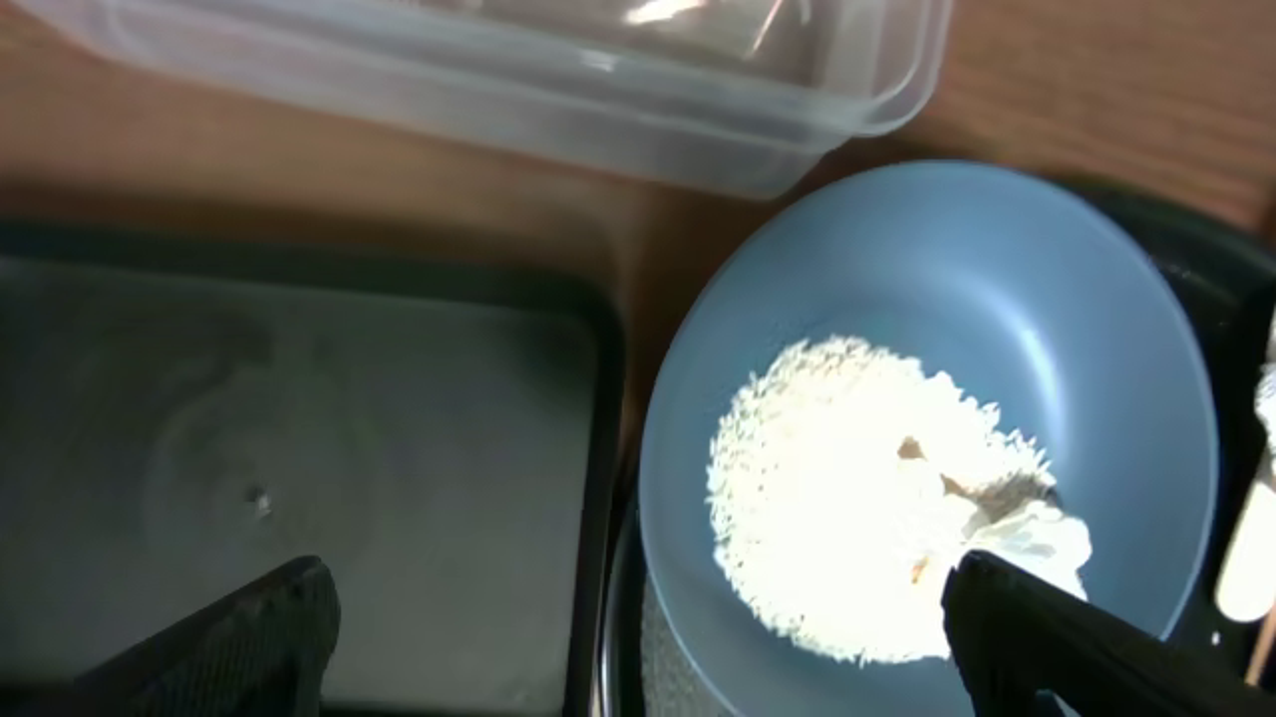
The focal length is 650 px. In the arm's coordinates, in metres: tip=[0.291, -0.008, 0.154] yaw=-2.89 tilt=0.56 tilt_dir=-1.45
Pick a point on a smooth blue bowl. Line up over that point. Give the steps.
Smooth blue bowl: at (1117, 299)
Going straight down, the gripper lands at: (607, 486)
Gap right in the image ≈ 0.179 m
Gap up in the image ≈ 0.071 m
Image right, in the arm's axes = (cos(yaw), sin(yaw)) = (cos(-2.89), sin(-2.89)) = (-0.969, -0.249)
Image up, in the arm's axes = (-sin(yaw), cos(yaw)) = (0.249, -0.969)
Move = gap right × image right + gap up × image up = 0.179 × (-0.969, -0.249) + 0.071 × (0.249, -0.969) = (-0.156, -0.113) m
Goal = tip + move = (0.291, -0.008) + (-0.156, -0.113) = (0.135, -0.121) m
Length of the move = √((-0.156)² + (-0.113)²) = 0.193 m
Lined up already (within 0.02 m)? 0.193 ≥ 0.02, so no
